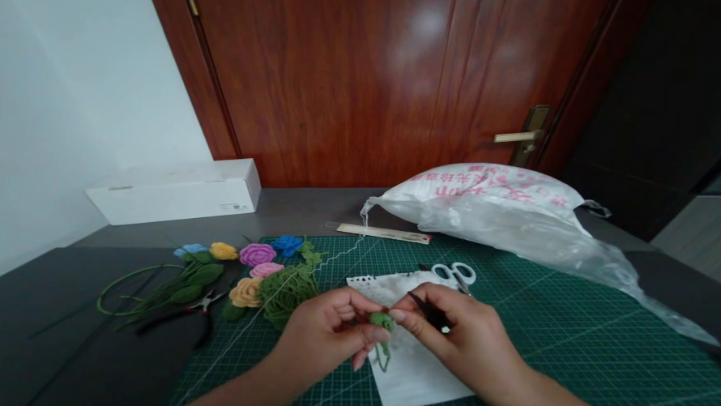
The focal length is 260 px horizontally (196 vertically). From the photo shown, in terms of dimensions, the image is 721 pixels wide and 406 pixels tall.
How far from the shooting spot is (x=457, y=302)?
20.7 centimetres

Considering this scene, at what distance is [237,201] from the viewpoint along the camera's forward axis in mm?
643

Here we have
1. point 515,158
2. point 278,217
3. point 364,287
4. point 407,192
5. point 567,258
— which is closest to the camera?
point 567,258

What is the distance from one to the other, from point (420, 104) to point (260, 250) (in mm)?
645

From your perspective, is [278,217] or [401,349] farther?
[278,217]

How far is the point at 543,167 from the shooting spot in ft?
2.643

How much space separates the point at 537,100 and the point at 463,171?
45.5cm

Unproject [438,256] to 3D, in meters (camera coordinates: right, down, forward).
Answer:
(0.145, 0.134, 0.481)

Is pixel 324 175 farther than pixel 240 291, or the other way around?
pixel 324 175

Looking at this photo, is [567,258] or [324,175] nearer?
[567,258]

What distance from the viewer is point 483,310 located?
203 mm

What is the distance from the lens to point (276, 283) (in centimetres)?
32.7

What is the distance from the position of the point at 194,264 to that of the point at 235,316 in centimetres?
15.7

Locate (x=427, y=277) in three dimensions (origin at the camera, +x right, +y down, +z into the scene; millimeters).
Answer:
(98, 145, 377)

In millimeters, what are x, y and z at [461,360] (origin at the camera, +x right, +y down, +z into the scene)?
(76, 158, 189)

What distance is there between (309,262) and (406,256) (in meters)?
0.181

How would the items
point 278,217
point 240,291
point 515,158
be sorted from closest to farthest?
point 240,291 → point 278,217 → point 515,158

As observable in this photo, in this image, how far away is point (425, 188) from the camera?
1.591 feet

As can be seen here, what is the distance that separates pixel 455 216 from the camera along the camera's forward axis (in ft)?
1.197

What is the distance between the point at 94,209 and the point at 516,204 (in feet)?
2.948

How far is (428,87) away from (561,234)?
0.602 metres

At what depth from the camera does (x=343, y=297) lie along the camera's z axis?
0.771 ft

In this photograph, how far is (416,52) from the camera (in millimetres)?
662
